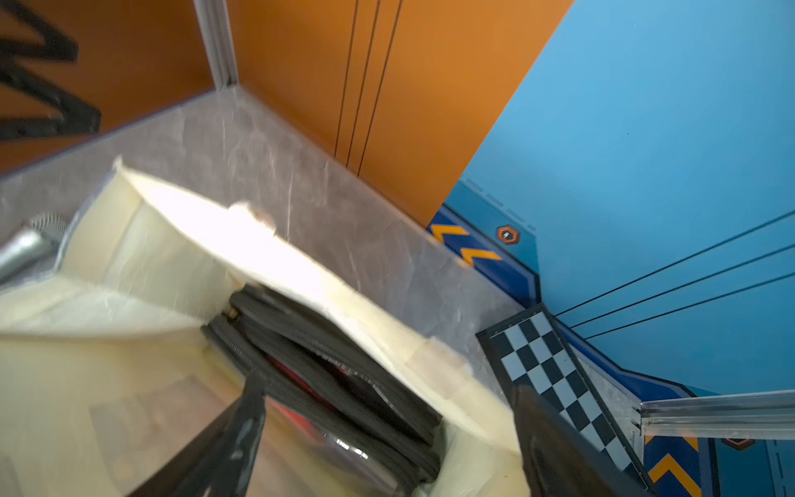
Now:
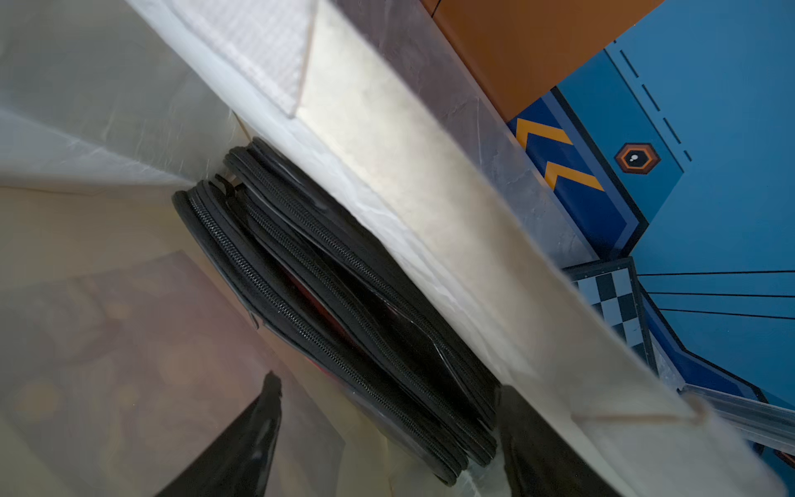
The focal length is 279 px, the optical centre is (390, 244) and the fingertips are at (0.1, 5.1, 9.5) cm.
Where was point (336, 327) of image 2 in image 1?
[305, 387]
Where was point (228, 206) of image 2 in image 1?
[235, 325]
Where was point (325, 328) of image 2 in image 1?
[298, 387]
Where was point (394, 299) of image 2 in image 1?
[341, 359]
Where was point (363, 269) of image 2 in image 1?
[318, 344]
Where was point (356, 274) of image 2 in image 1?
[314, 349]
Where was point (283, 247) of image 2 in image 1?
[269, 342]
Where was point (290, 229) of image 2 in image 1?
[271, 331]
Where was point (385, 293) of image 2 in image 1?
[334, 357]
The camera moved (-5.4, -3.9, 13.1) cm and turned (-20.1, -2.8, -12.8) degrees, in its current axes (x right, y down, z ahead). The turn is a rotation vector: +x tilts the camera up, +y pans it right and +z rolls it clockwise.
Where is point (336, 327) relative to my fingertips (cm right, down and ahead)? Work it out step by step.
Same point in image 1: (305, 387)
Lens distortion: small, but non-square pixels can throw off triangulation
Depth: about 19.0 cm
Right of the camera: about -3.7 cm
Down from the camera: about 5.3 cm
From the fingertips = (right, down, depth) - fingertips = (-3.7, 5.3, 19.0) - (0.1, 5.1, 9.5) = (-3.8, 0.2, 9.5) cm
Is that point where the fingertips would close? no
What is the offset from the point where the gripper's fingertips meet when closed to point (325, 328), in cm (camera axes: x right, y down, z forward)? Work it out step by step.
Same point in image 1: (298, 387)
Lens distortion: small, but non-square pixels can throw off triangulation
Depth: about 18.7 cm
Right of the camera: about -4.3 cm
Down from the camera: about 5.3 cm
From the fingertips = (right, down, depth) - fingertips = (-4.3, 5.3, 18.7) - (0.1, 5.1, 9.5) = (-4.4, 0.2, 9.2) cm
Is that point where the fingertips would close? no
